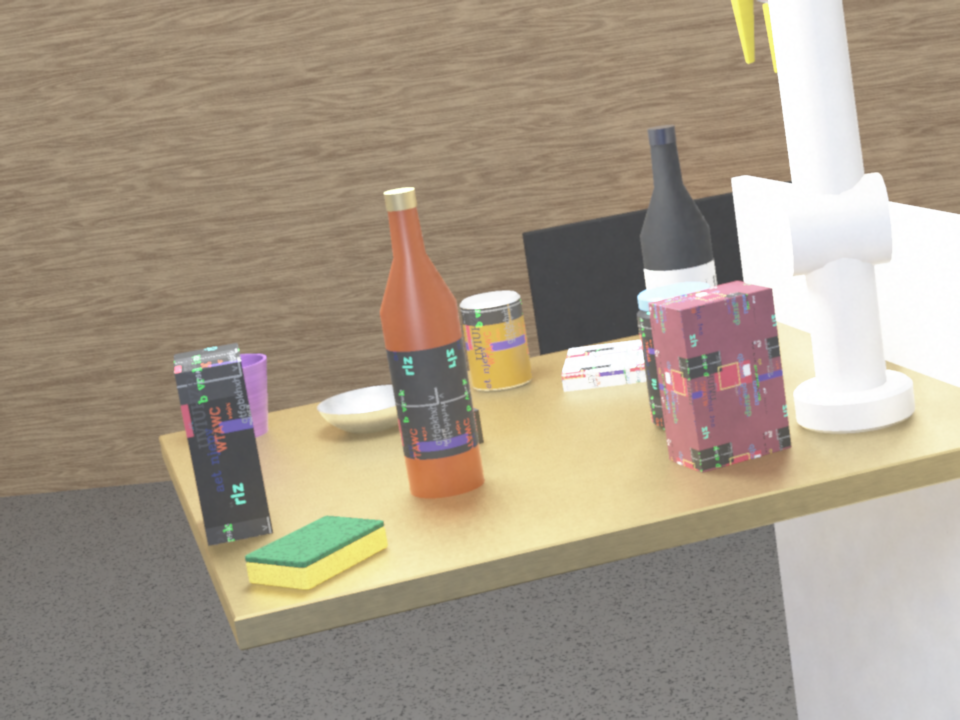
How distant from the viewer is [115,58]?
535.8cm

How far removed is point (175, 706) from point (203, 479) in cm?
223.2

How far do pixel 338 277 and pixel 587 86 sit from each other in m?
0.95

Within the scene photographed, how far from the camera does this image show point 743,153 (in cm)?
508.3

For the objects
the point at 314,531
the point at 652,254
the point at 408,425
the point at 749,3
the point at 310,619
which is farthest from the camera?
the point at 749,3

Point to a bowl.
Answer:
(361, 401)

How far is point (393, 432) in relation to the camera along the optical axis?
204.6 cm

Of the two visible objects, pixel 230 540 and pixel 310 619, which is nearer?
pixel 310 619

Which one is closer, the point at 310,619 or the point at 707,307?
the point at 310,619

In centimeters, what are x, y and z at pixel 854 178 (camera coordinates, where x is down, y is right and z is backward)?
(-17.6, 36.4, -174.4)

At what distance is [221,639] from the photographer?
164.55 inches

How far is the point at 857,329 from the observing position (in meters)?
1.76

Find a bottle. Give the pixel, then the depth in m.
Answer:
(427, 364), 1.735 m

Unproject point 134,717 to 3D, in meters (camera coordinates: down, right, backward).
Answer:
(0.757, -0.731, -3.797)

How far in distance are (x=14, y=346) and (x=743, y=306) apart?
4.30m

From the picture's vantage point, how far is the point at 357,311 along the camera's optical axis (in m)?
5.41

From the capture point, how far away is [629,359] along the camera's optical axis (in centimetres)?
213.3

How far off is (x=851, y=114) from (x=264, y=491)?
2.219 feet

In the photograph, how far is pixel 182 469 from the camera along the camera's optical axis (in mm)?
2029
